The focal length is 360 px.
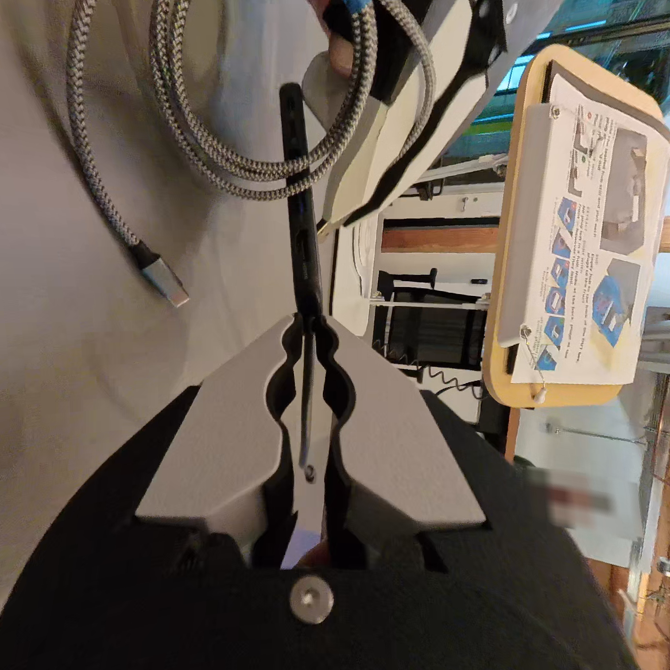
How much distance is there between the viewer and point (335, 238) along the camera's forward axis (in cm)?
36.0

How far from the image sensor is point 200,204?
0.548ft

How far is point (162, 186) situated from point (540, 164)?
0.32 metres

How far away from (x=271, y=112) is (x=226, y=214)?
0.273 feet

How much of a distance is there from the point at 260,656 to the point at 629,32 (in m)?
2.02

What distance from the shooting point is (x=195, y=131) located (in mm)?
117

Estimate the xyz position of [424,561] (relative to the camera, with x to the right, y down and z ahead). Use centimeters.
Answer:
(1.4, 3.7, 5.8)

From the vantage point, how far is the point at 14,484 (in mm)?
96

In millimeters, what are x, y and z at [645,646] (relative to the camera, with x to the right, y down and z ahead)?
(3266, 3319, 3873)

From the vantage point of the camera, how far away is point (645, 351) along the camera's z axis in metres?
3.31

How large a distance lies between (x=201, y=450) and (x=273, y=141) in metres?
0.21

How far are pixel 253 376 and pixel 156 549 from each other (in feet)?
0.16

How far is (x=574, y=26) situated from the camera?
461.1cm

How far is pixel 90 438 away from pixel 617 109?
1.767 feet

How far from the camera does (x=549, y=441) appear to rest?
4.14m

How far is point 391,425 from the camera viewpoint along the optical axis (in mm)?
84

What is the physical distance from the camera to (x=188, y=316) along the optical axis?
0.16m

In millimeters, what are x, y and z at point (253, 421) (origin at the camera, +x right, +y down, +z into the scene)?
(-20, 21, 81)
